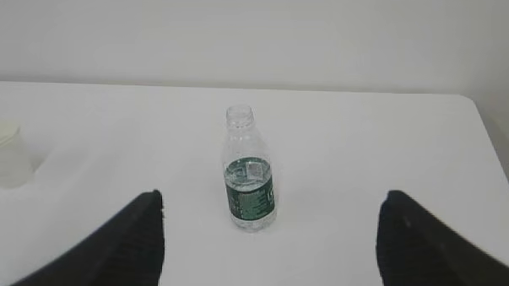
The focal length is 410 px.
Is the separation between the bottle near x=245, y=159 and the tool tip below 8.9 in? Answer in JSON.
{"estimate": false}

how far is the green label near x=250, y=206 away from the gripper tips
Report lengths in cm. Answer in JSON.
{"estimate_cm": 38.7}

